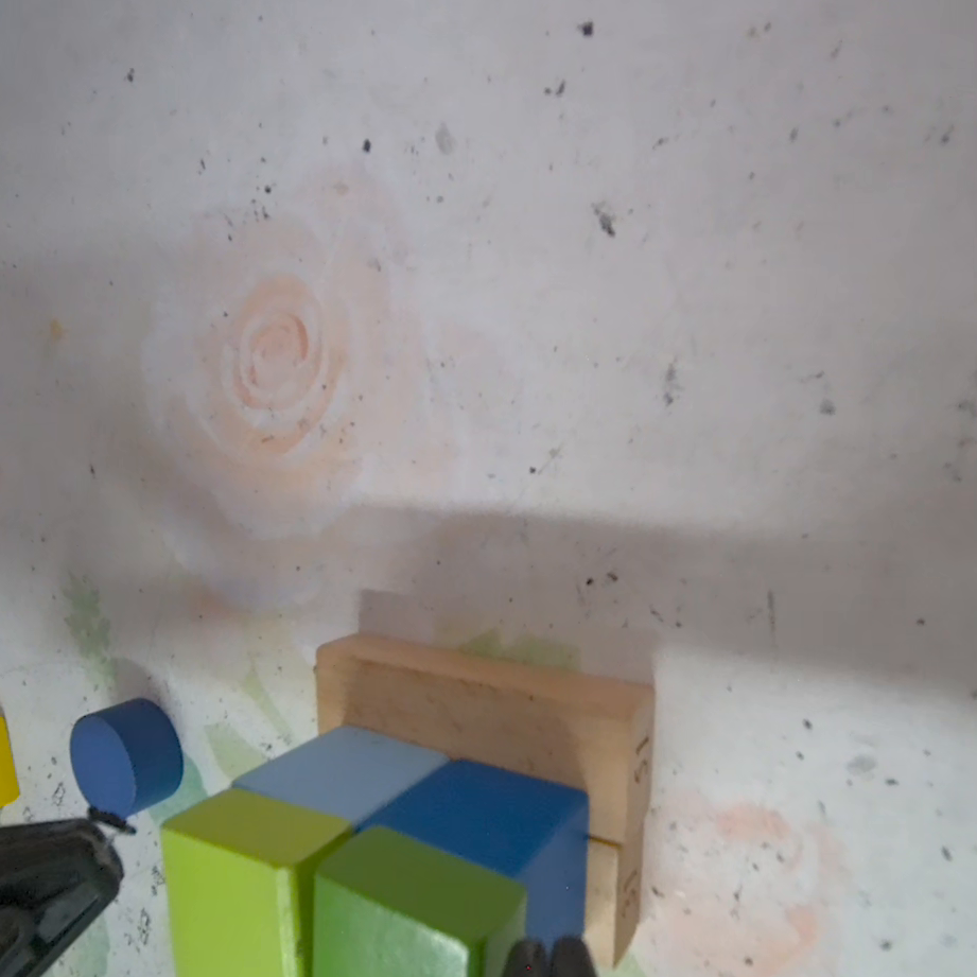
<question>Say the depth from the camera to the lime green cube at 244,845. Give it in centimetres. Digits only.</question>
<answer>11.2</answer>
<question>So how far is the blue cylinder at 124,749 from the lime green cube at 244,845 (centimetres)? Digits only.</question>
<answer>11.0</answer>
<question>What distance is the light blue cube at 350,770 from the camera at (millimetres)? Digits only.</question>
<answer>138</answer>
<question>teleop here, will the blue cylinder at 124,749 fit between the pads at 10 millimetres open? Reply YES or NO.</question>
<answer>NO.</answer>
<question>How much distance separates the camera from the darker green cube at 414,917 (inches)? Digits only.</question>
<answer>3.8</answer>
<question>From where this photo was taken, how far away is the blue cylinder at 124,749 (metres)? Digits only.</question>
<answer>0.197</answer>
